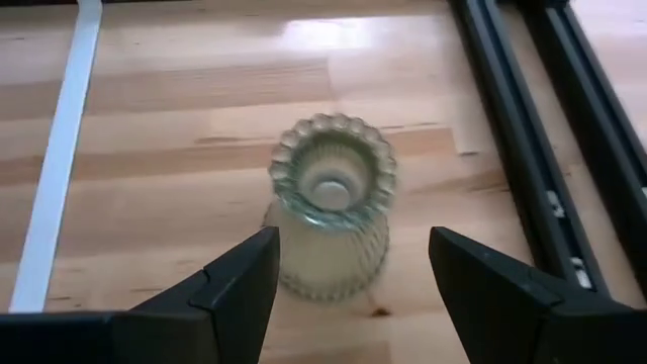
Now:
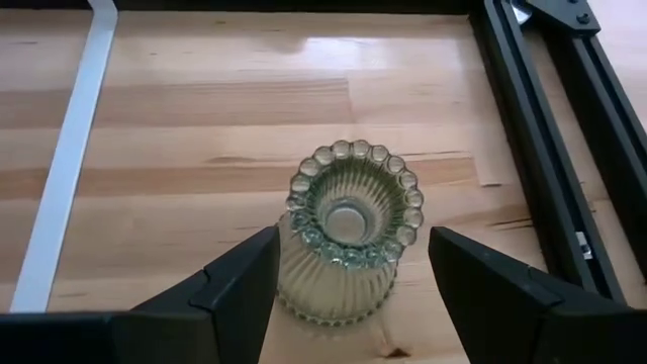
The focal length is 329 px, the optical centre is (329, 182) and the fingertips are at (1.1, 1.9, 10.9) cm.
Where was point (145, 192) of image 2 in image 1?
[137, 174]
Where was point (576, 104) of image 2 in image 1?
[551, 72]
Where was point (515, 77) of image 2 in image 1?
[488, 48]
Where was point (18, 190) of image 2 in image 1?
[17, 177]
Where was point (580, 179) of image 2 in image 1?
[553, 145]
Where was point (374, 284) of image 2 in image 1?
[363, 258]
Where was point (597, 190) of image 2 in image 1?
[573, 155]
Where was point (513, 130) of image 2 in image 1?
[488, 101]
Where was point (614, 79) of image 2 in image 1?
[586, 45]
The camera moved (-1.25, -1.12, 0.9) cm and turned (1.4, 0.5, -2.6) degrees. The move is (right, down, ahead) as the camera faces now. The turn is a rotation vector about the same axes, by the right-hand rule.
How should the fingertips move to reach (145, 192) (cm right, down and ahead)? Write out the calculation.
Same point in image 1: (137, 174)
Lens distortion: small
Corrected for the turn = (137, 174) rotated by (-1.4, -0.5, 2.6) degrees = (134, 173)
Parallax in y = 173 - 192 = -19 px
Pixels from centre = 173 - 182 = -9 px
Depth = (focal length * move down - pixels from centre * move ahead) / parallax = (329 * (-1.12) - (-9) * 0.9) / (-19) = (-368.48 - (-8.1)) / (-19) = -360.38 / (-19) = 19.0 cm
Right of the camera = (x - centre x) * depth / focal length = (145 - 329) * 19.0 / 329 = -10.6 cm
Down from the camera = (y - centre y) * depth / focal length = (192 - 182) * 19.0 / 329 = 0.6 cm
Offset = (right, down, depth) - fingertips = (-10.6, 0.6, 19.0) - (1.1, 1.9, 10.9) = (-11.7, -1.3, 8.1) cm
Would the fingertips close on that exact spot? no
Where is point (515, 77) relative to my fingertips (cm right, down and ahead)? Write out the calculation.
Same point in image 1: (488, 48)
Lens distortion: small
Corrected for the turn = (488, 48) rotated by (-1.4, -0.5, 2.6) degrees = (489, 65)
Parallax in x = 489 - 515 = -26 px
Pixels from centre = 489 - 329 = 160 px
Depth = (focal length * move right - pixels from centre * move ahead) / parallax = (329 * (-1.25) - 160 * 0.9) / (-26) = (-411.25 - 144) / (-26) = -555.25 / (-26) = 21.4 cm
Right of the camera = (x - centre x) * depth / focal length = (515 - 329) * 21.4 / 329 = 12.1 cm
Down from the camera = (y - centre y) * depth / focal length = (77 - 182) * 21.4 / 329 = -6.8 cm
Offset = (right, down, depth) - fingertips = (12.1, -6.8, 21.4) - (1.1, 1.9, 10.9) = (11.0, -8.7, 10.5) cm
Would the fingertips close on that exact spot? no
